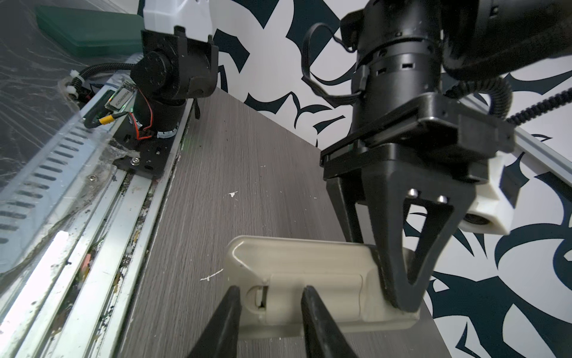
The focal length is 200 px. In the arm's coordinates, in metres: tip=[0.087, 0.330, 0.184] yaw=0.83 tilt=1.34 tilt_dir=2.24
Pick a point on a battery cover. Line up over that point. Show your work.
Battery cover: at (337, 292)
Where the gripper would land: (270, 295)
Error right in the image ≈ 0.032 m
Error up in the image ≈ 0.004 m
Image right, in the arm's axes = (cos(yaw), sin(yaw)) = (cos(0.83), sin(0.83)) = (0.675, 0.738)
Image up, in the arm's axes = (-sin(yaw), cos(yaw)) = (-0.738, 0.675)
Move = error right * image right + error up * image up = 0.032 * (0.675, 0.738) + 0.004 * (-0.738, 0.675) = (0.019, 0.026) m
New position = tip + move = (0.087, 0.330) + (0.019, 0.026) = (0.106, 0.356) m
Length of the move = sqrt(0.019^2 + 0.026^2) = 0.032 m
Lined up before moving (within 0.02 m)? 0.032 >= 0.02, so no
